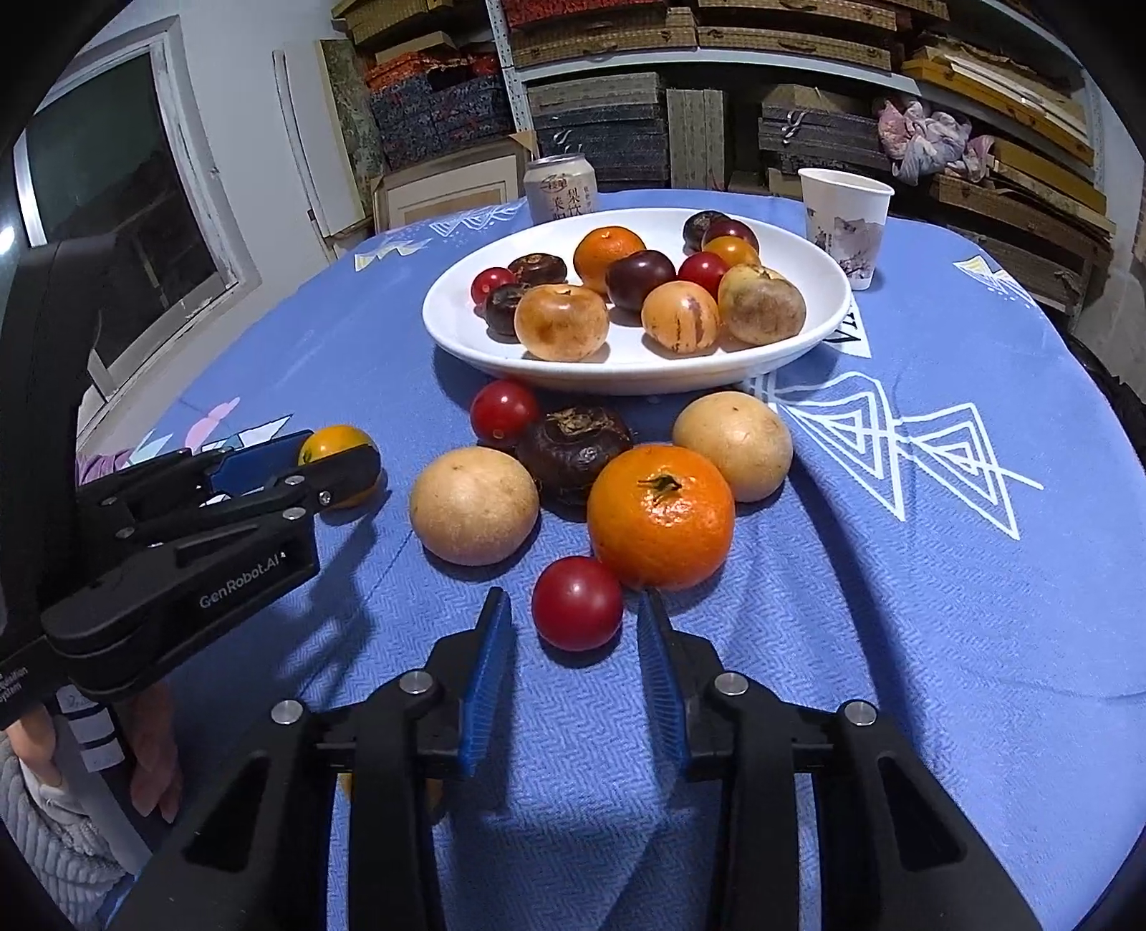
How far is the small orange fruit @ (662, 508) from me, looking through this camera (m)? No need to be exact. 0.11 metres
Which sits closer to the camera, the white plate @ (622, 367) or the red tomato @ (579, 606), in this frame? The red tomato
